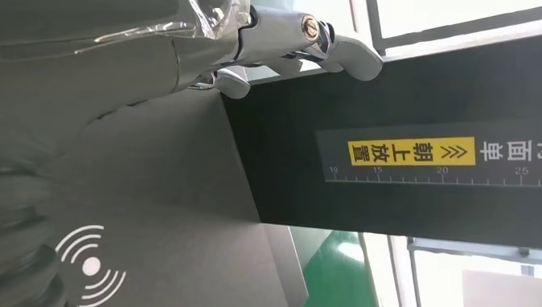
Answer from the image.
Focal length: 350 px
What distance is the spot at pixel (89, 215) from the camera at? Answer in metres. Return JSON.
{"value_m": 0.201}
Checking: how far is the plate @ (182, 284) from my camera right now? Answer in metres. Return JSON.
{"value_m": 0.257}
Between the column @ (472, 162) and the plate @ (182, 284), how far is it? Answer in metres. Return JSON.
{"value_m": 0.216}
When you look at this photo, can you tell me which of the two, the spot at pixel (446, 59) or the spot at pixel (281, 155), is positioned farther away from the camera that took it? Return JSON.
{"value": "spot at pixel (281, 155)"}
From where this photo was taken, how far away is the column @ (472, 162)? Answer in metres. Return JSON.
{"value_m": 0.207}
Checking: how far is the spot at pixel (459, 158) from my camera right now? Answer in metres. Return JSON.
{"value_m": 0.211}
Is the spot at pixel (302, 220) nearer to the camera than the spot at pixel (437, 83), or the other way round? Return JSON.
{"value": "spot at pixel (437, 83)"}
